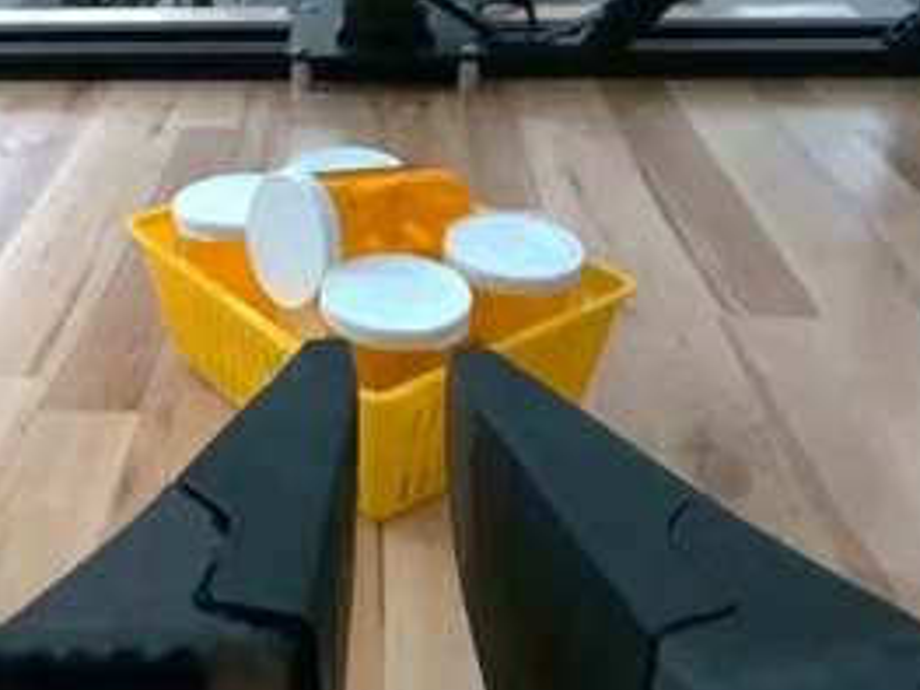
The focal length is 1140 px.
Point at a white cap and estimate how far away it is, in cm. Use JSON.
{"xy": [397, 299], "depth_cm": 33.7}
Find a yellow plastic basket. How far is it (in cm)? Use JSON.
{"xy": [236, 345], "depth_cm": 36.9}
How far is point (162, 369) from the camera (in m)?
0.433
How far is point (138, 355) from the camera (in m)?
0.444
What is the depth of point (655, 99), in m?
0.701
